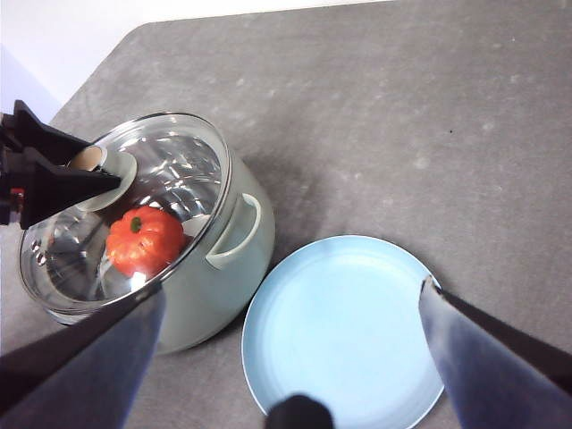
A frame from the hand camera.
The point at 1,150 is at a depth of 32.6cm.
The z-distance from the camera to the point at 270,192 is 53.8cm.
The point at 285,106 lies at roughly 62.7cm from the camera.
